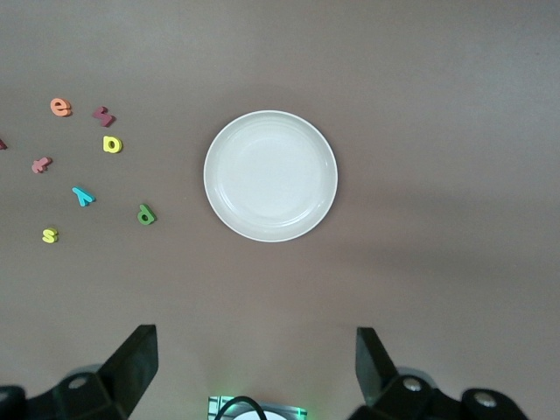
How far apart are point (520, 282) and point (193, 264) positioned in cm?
54.6

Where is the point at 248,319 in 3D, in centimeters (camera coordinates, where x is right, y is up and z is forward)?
(-6.1, -19.5, 60.9)

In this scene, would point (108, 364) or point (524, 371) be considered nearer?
point (108, 364)

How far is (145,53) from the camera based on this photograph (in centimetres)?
48.1

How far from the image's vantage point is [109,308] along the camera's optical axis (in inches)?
24.43

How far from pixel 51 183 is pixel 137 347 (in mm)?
543

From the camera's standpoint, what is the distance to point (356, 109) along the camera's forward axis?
48.8cm

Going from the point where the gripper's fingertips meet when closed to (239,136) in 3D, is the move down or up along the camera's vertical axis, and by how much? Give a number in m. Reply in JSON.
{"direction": "up", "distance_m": 0.170}

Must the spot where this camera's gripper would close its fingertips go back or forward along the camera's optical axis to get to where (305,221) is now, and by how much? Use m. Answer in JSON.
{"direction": "forward", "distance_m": 0.367}

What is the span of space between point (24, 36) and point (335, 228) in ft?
1.771

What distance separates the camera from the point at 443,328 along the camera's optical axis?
58.9 cm

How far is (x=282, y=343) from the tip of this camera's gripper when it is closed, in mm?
492

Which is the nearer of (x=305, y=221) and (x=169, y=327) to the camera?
(x=305, y=221)

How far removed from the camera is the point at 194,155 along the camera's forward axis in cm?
52.3

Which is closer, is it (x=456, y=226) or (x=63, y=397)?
(x=63, y=397)

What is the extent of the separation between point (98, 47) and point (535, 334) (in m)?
0.840

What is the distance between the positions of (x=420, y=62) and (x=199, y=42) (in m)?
0.308

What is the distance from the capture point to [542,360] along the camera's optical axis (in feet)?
1.950

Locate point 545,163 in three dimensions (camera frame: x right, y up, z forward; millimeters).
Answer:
(389, 71, 495)

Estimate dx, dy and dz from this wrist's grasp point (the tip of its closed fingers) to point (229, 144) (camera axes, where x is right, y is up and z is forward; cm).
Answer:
(-6.7, 15.9, 34.0)

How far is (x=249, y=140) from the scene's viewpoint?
1.655 ft

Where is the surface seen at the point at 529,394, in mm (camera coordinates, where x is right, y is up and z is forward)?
(455, -336, 618)

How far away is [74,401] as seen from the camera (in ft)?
0.309

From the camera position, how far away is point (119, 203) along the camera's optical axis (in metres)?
0.555

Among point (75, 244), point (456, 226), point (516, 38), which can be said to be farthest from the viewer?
point (75, 244)

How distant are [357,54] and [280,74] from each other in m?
0.110

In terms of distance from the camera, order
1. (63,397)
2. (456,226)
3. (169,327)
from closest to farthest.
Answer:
(63,397) → (456,226) → (169,327)
